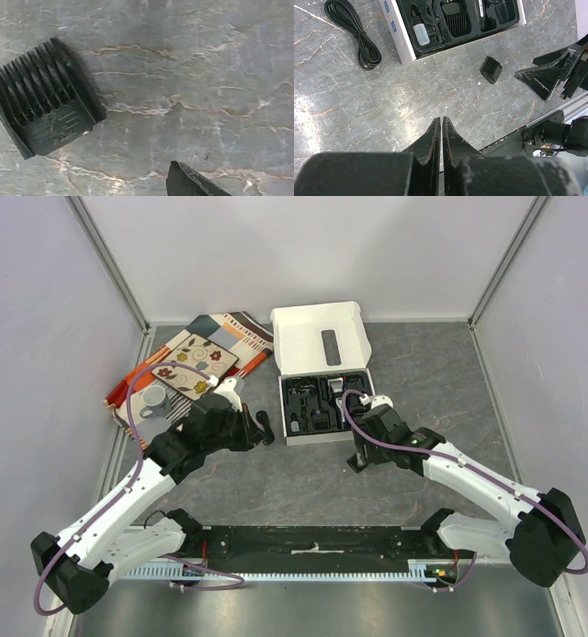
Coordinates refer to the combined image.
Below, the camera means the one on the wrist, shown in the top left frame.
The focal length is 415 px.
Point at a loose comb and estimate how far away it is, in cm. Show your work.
Location: (46, 99)
Endpoints: (20, 55), (70, 142)
Apparent span = √((70 − 20)² + (142 − 55)²) = 100 px
Actual span ≈ 5.2 cm
Depth = focal length × actual span / apparent span = 415 × 5.2 / 100 = 21.6 cm
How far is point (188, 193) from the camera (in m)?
0.121
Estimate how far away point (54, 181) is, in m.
0.232
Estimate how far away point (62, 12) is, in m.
0.209
